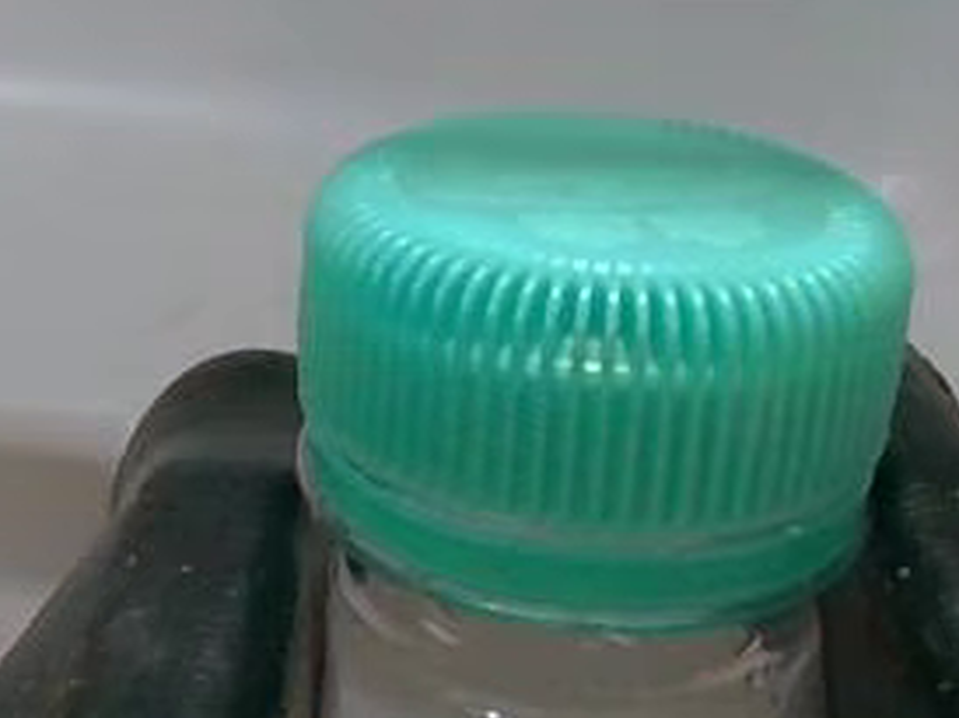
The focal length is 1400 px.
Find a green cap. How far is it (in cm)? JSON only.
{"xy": [600, 341], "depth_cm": 6.2}
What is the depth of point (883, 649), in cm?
6.7
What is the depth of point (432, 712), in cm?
7.4
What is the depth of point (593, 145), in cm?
8.4
